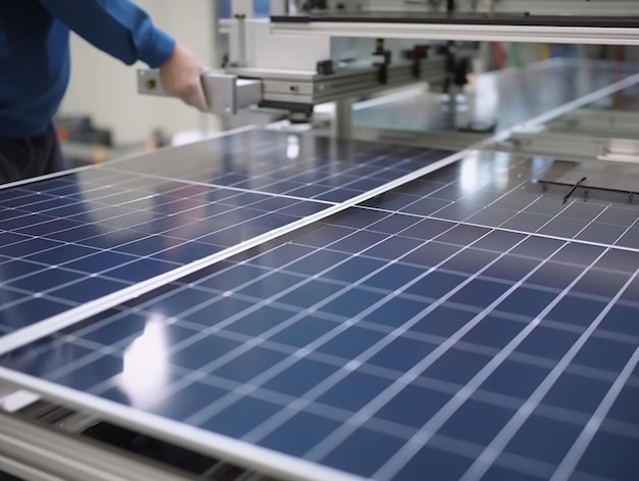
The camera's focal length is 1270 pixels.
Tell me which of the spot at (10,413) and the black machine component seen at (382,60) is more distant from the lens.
the black machine component seen at (382,60)
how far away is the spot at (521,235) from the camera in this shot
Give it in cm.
approx. 233.6 cm
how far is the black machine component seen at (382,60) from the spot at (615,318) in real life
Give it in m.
approx. 1.265 m
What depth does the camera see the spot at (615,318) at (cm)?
approx. 201.9 cm
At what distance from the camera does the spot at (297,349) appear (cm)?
approx. 192.4 cm
